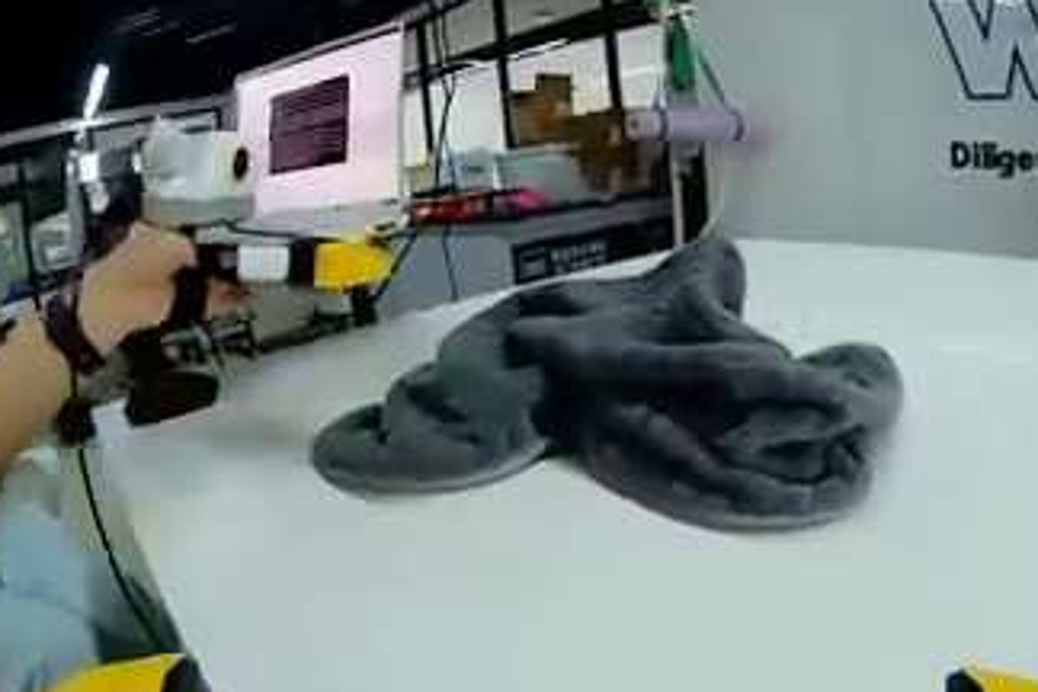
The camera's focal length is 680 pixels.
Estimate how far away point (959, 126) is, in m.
2.226
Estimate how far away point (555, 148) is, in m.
2.849
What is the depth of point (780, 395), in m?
0.336
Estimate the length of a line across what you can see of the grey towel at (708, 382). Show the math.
Real size: about 28.9 cm
Opposite edges: (440, 354), (899, 403)
Size in pixels = sqrt((899 - 440)^2 + (403 - 354)^2) = 462 px
